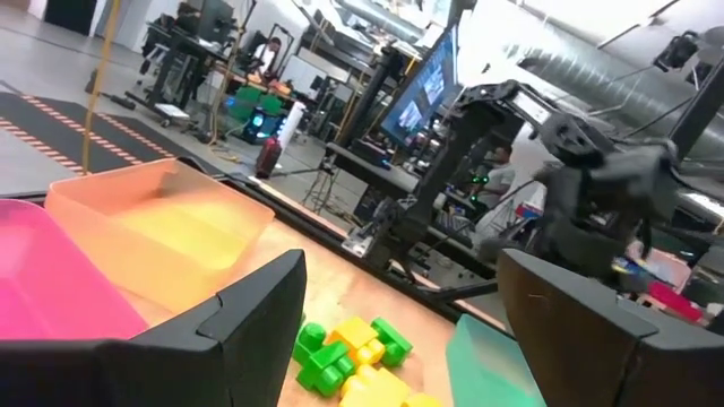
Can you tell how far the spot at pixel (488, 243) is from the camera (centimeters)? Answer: about 44.5 cm
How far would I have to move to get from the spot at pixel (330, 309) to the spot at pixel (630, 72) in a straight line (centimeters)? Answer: about 433.1 cm
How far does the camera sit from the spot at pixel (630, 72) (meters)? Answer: about 3.598 m
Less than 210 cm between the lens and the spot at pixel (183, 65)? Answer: no
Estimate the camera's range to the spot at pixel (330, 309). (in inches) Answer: about 21.3 in
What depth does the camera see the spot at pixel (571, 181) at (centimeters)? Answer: about 44.3 cm
